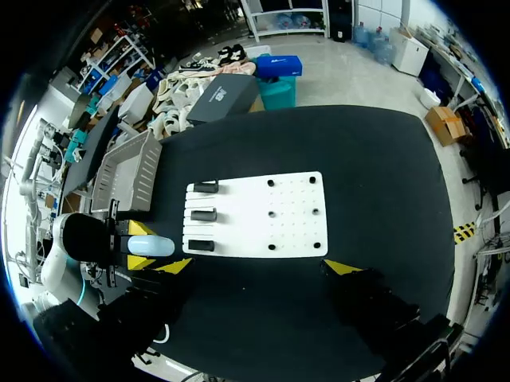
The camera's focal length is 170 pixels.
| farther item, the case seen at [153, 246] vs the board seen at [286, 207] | board |
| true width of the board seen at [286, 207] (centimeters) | 15.9 |
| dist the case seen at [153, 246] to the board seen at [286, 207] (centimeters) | 23.1 |
